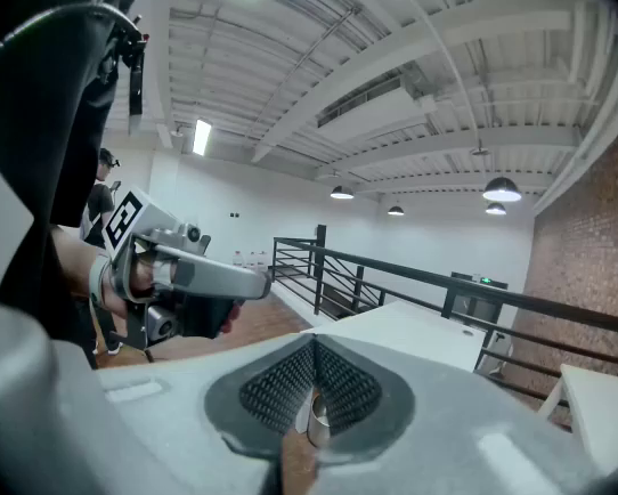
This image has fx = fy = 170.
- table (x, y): (x=417, y=331)
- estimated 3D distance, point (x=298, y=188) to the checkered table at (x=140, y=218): No checkered table in this image
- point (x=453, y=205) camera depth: 4.4m
